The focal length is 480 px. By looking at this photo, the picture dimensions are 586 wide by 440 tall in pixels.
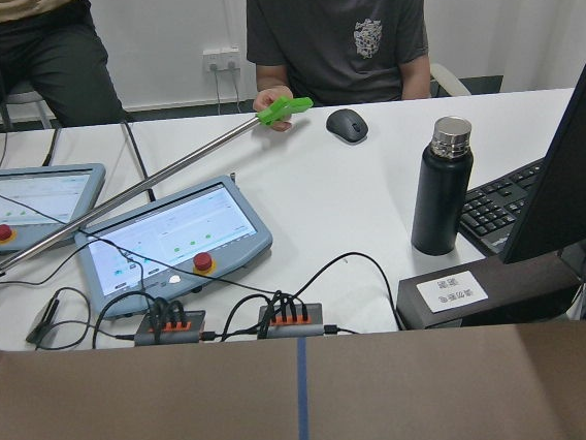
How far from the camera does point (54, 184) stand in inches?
37.35

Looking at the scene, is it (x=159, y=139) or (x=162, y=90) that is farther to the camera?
(x=162, y=90)

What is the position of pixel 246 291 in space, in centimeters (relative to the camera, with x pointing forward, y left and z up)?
(74.4, 7.4, -11.2)

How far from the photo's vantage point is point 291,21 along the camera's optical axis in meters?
1.22

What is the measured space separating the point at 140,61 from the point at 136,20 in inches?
7.77

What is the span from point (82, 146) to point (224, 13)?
1333 mm

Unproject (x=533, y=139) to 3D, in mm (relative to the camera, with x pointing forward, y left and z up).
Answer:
(975, -492, 163)

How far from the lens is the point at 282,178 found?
3.095 ft

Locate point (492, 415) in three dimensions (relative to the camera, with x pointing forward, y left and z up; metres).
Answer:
(0.480, -0.201, -0.197)

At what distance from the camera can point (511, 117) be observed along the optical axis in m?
1.04

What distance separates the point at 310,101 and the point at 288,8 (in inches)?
12.65

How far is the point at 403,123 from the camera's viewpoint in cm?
105.5

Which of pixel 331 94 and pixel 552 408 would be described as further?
pixel 331 94

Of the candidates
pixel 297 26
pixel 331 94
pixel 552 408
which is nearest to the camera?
pixel 552 408

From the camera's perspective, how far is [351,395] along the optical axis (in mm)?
505

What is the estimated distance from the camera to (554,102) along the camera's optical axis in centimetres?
107.3

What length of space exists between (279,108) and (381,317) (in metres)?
0.51

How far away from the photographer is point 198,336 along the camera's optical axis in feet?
2.14

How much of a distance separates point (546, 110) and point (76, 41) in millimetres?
1226

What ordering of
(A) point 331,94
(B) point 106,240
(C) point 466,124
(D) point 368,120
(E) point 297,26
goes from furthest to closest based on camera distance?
1. (A) point 331,94
2. (E) point 297,26
3. (D) point 368,120
4. (B) point 106,240
5. (C) point 466,124

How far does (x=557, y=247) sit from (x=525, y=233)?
8.6cm

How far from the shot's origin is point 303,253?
0.80 meters

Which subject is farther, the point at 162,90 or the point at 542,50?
the point at 162,90
